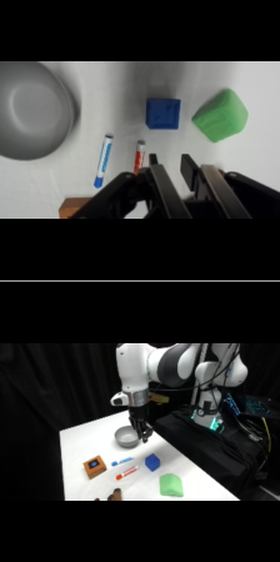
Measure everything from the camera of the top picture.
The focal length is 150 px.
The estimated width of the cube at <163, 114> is 6.1 centimetres.
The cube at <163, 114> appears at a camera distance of 28.4 centimetres.
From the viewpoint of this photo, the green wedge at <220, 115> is 30.5 centimetres away.
